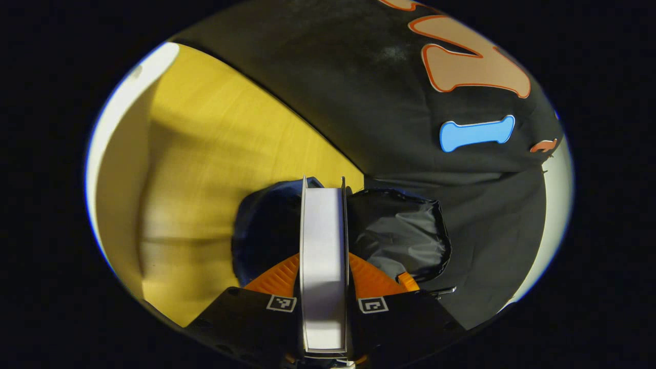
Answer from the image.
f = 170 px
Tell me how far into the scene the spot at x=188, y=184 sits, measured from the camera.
Around 17cm
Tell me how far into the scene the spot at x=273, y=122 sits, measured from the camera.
Around 33cm
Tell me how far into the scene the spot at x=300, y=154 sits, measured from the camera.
Around 39cm
